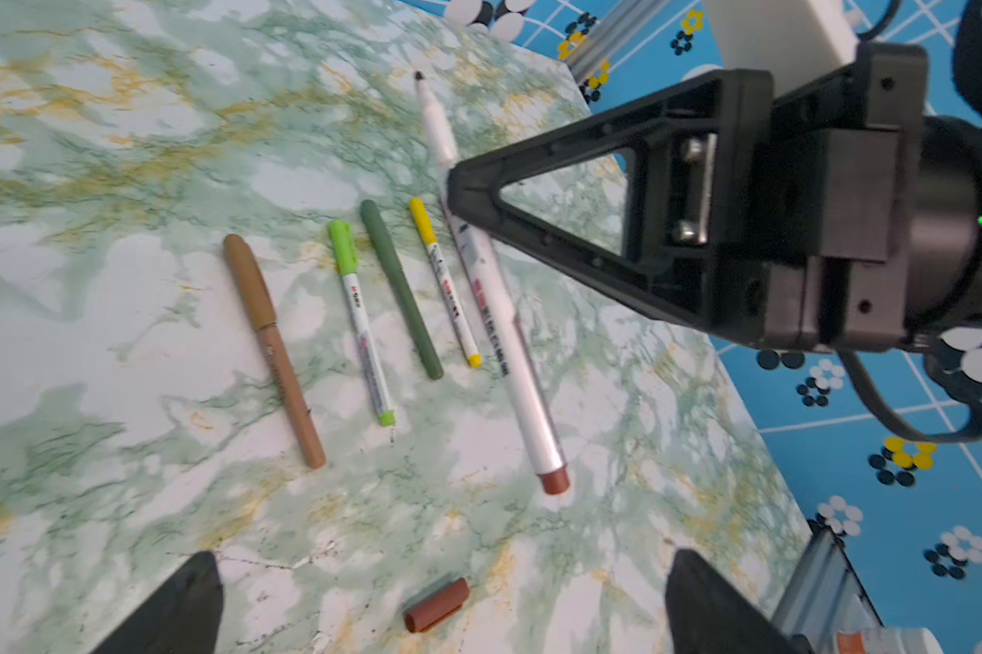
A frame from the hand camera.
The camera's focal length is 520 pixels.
Would a robot that believes the brown pen at (235, 250) is further right than the white pen at (473, 244) in this view be mistaken? Answer: yes
Starting from the centre of the picture, which direction leads away from the brown pen at (235, 250), left or right? Answer: right
A rope from the camera is just long enough to reach the white pen at (473, 244). Would it reach the brown pen at (235, 250) too? Answer: no
Suppose the planner flips the frame vertically. Which side, right or left, holds the lime-capped pen at (339, 228)? Answer: left
Considering only the white pen at (473, 244) and the brown pen at (235, 250), is the white pen at (473, 244) in the background or the foreground? Answer: the foreground
